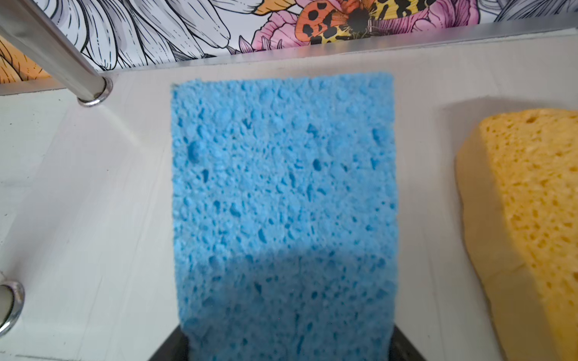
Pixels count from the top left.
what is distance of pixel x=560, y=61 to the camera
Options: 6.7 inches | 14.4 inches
6.7 inches

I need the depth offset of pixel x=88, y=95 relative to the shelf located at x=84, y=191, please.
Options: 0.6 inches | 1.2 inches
1.2 inches

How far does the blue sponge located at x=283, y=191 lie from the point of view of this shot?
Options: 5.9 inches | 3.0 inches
3.0 inches

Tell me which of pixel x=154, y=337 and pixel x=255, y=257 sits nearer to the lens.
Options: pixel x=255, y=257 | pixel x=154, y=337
pixel x=255, y=257

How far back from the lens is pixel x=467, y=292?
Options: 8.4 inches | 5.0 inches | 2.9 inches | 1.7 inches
5.0 inches

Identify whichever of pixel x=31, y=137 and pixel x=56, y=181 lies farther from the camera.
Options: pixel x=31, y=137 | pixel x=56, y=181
pixel x=31, y=137

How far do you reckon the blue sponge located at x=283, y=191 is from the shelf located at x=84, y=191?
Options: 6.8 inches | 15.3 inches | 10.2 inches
6.8 inches

